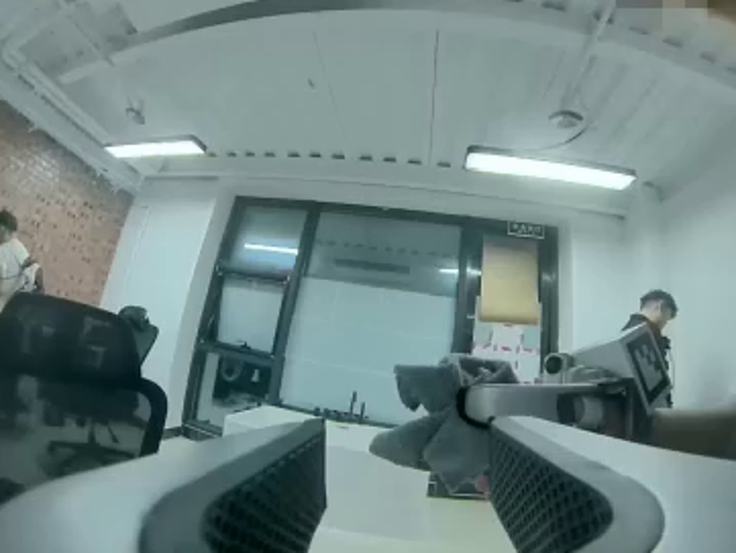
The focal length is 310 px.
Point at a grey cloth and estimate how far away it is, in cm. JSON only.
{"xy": [443, 443], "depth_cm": 17.1}
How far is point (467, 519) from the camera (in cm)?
197.6
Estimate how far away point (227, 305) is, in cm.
311.5
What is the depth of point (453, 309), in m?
2.98
